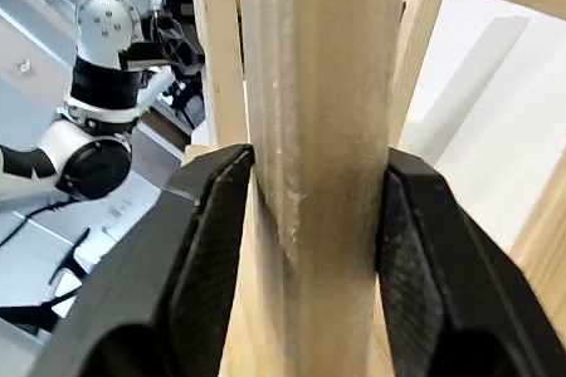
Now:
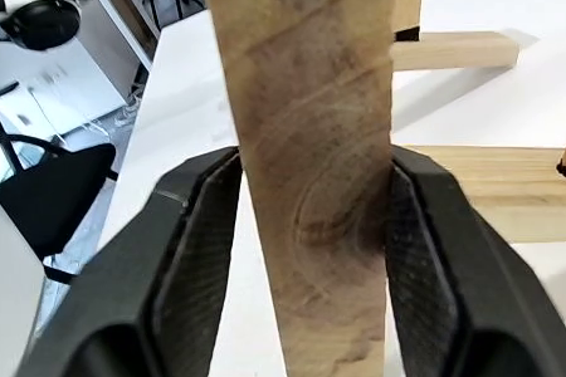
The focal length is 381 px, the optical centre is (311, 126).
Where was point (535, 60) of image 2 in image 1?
[549, 26]
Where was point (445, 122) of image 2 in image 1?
[482, 123]
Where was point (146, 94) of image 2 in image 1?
hidden
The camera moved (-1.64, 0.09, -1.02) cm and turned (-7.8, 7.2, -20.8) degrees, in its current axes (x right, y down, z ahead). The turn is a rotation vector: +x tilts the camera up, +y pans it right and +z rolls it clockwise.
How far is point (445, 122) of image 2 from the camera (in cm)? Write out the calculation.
In image 1: (482, 123)
Lens distortion: small
Corrected for the turn = (482, 123) rotated by (7.8, -7.2, 20.8) degrees = (428, 123)
Disparity in x = 428 - 445 = -17 px
Pixels from centre = 428 - 311 = 117 px
Depth = (focal length * move right - pixels from centre * move ahead) / disparity = (381 * (-1.64) - 117 * (-1.02)) / (-17) = (-624.84 - (-119.34)) / (-17) = -505.5 / (-17) = 29.7 cm
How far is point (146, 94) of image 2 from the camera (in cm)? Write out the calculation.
In image 1: hidden, so can't triangulate
Depth ~ 54.0 cm
